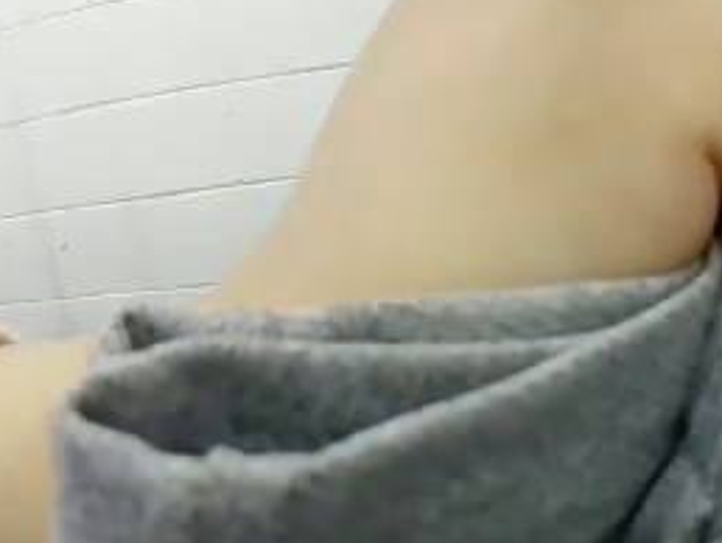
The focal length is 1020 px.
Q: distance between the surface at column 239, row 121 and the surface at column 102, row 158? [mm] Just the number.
304
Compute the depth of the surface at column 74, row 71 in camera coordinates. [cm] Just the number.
186.1
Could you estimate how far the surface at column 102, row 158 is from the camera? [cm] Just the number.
189.0
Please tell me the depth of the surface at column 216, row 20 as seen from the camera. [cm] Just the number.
174.1
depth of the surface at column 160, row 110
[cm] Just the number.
182.3
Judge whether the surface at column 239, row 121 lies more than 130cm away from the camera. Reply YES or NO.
YES
